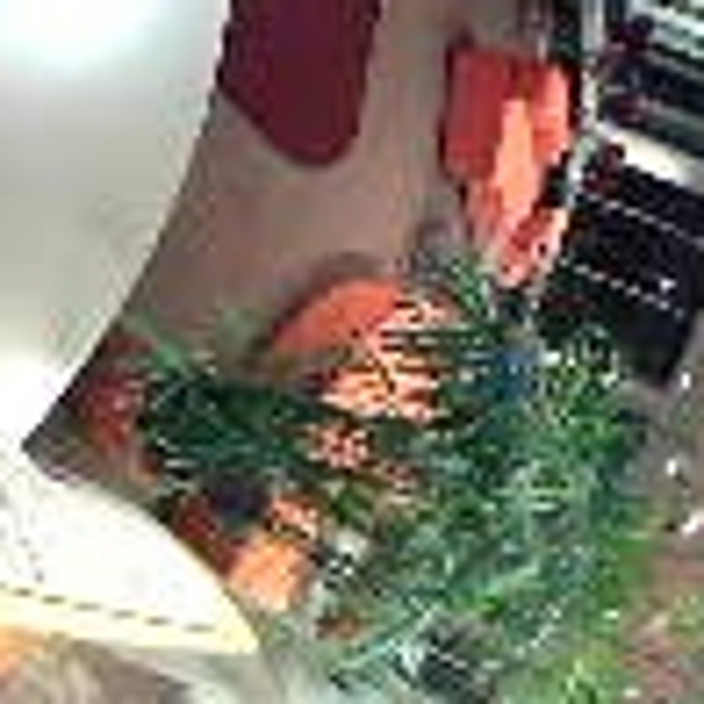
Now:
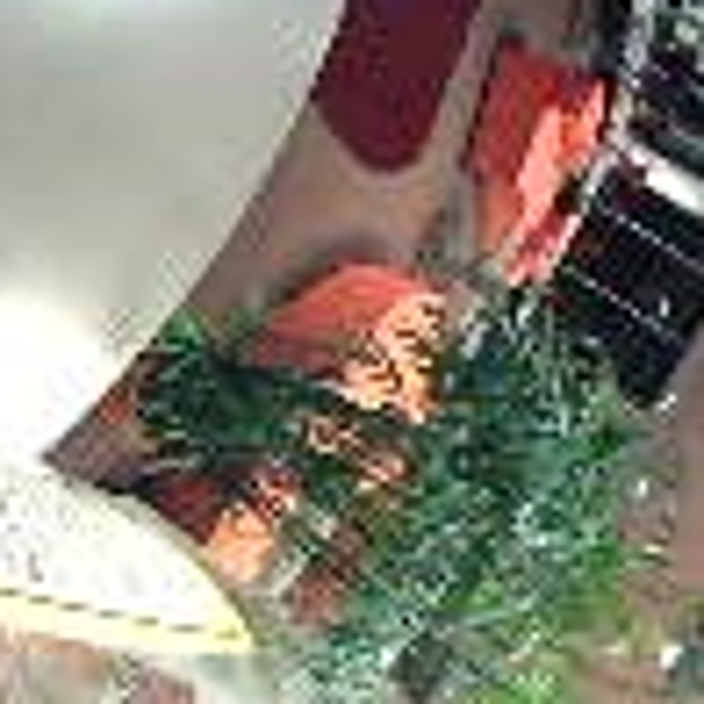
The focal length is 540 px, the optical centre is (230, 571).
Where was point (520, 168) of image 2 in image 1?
[494, 167]
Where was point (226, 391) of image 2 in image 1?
[220, 412]
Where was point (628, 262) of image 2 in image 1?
[625, 245]
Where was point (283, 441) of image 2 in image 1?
[279, 454]
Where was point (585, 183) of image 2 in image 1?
[566, 172]
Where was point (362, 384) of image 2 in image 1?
[355, 391]
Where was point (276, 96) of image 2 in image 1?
[179, 107]
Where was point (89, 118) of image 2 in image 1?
out of view
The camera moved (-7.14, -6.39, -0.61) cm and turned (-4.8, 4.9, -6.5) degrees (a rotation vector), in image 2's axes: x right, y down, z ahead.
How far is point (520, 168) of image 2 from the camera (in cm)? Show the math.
Match in image 1: (494, 167)
Lens distortion: too large to triangulate
Estimated depth: about 240.3 cm
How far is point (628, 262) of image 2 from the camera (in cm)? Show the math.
Match in image 1: (625, 245)
Lens distortion: too large to triangulate
Estimated depth: about 420.3 cm
